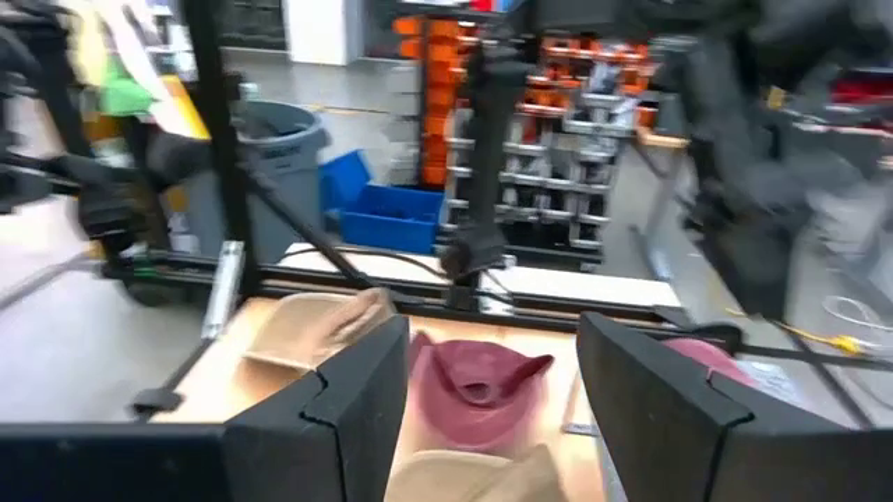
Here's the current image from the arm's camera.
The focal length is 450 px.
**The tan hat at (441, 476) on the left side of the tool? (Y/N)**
Y.

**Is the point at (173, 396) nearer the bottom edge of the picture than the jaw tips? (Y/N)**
Y.

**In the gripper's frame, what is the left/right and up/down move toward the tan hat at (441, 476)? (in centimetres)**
Left 1.8 cm / down 32.5 cm.

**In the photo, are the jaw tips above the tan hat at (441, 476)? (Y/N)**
Y.

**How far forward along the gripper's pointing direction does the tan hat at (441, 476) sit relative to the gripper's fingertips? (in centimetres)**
About 25.8 cm.

